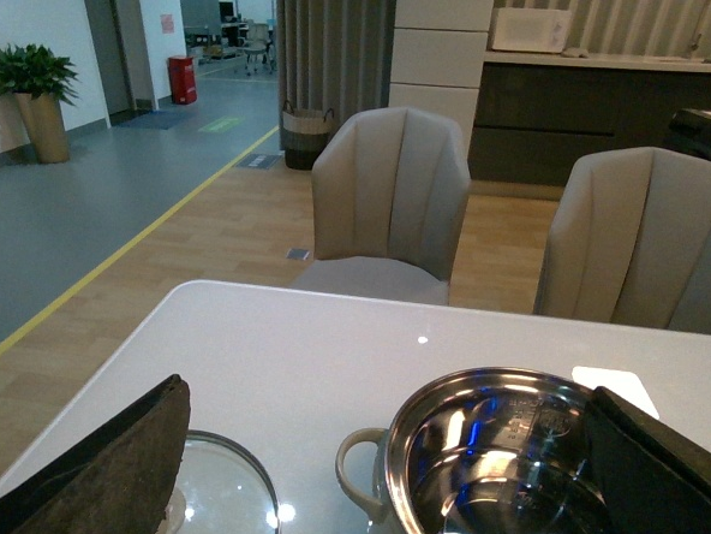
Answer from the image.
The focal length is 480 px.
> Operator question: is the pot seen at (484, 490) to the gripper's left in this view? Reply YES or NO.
NO
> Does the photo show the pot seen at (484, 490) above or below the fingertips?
below
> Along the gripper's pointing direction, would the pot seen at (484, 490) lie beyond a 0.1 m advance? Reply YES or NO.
YES
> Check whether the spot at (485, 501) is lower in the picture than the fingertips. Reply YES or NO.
YES
